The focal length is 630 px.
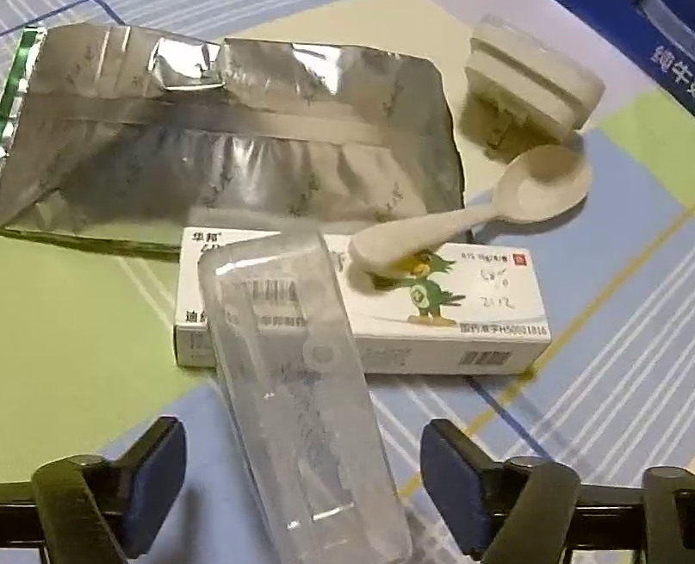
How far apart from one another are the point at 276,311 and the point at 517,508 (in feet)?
0.211

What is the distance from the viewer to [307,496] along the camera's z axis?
0.398ft

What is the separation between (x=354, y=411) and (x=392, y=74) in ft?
0.443

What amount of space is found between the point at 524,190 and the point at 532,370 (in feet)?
0.267

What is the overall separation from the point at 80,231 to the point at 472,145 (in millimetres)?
174

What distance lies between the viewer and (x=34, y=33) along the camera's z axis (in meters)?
0.210

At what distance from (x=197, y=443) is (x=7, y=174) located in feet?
0.377

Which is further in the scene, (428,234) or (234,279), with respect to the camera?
(428,234)

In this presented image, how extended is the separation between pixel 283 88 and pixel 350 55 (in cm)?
2.9

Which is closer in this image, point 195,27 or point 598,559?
point 598,559

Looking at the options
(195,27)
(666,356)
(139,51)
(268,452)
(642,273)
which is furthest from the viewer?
(195,27)

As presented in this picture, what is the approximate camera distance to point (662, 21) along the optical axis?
339 mm

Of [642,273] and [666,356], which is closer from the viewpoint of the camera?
[666,356]

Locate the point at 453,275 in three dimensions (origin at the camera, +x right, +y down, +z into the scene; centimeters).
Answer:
(3.4, -0.2, 20.7)

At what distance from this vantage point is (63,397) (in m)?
0.181

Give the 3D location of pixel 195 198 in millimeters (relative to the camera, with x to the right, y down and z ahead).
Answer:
(-49, -27, 204)

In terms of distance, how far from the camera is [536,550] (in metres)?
0.070

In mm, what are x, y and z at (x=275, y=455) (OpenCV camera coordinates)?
(-14, 34, 122)

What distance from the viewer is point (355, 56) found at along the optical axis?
0.697 ft

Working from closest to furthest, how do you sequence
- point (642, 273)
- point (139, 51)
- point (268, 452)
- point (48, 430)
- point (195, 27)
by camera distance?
1. point (268, 452)
2. point (48, 430)
3. point (139, 51)
4. point (642, 273)
5. point (195, 27)

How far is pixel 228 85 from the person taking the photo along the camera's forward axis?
19.6 cm

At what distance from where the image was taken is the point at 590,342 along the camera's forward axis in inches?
9.40

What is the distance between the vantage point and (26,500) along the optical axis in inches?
3.19
